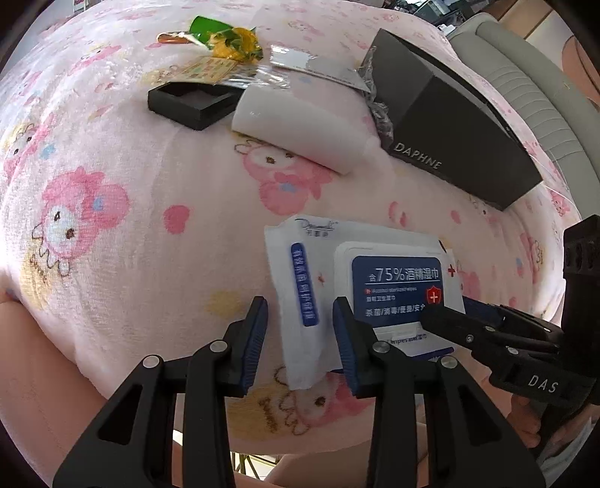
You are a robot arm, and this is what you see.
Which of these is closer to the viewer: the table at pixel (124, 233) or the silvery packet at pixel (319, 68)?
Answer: the table
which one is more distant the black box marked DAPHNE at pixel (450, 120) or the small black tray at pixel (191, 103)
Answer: the black box marked DAPHNE
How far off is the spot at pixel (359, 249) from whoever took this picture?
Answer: 140 mm
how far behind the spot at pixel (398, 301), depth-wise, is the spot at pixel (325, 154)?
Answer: 31 mm
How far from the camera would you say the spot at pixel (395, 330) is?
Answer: 125 mm
